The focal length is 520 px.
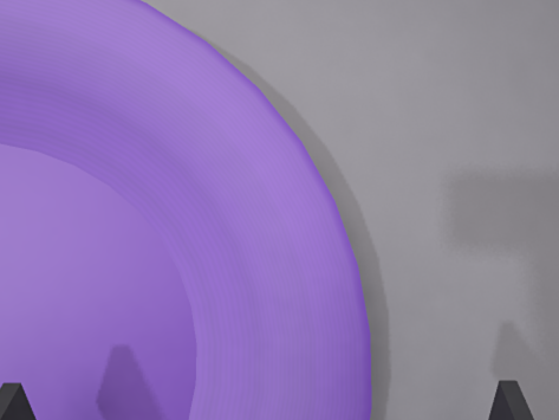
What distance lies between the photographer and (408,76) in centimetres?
18.8

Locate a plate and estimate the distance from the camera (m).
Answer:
[56, 236], 0.157 m

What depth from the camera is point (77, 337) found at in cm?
15.5

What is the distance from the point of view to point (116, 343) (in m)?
0.157

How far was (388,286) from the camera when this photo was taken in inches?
7.00

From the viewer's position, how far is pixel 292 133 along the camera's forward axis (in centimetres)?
15.2

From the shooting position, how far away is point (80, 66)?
0.153m

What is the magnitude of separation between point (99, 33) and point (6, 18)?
0.025m

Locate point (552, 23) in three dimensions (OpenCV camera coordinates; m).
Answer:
(0.110, -0.075, 0.202)

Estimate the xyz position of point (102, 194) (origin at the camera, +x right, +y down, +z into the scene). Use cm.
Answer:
(-5.4, -0.5, 16.0)

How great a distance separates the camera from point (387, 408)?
0.567 ft

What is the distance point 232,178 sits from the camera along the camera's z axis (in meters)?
0.157
